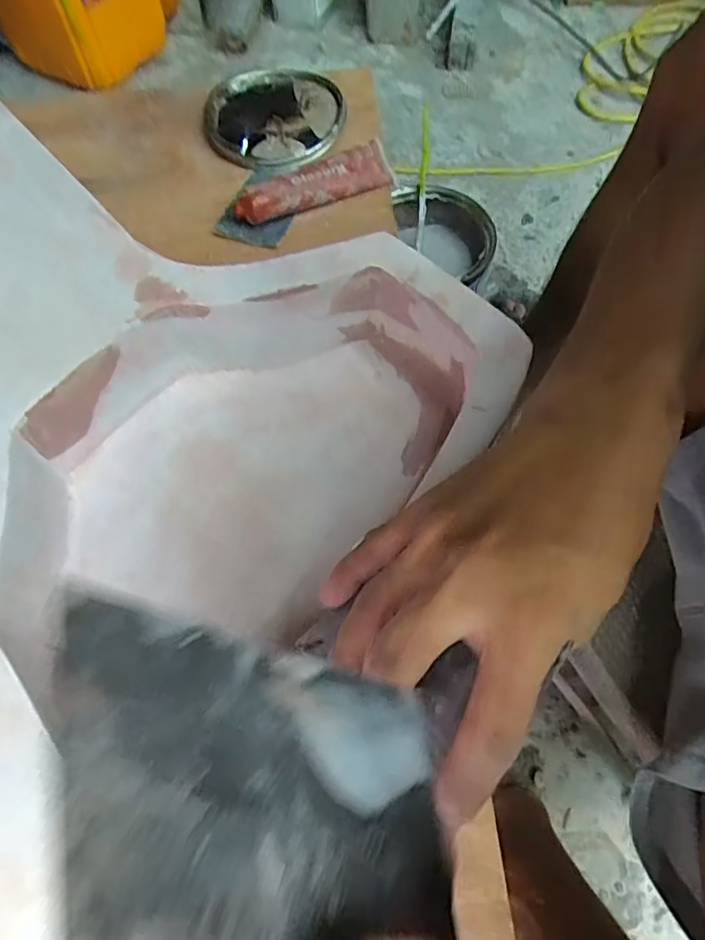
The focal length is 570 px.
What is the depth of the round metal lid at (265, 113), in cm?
65.3
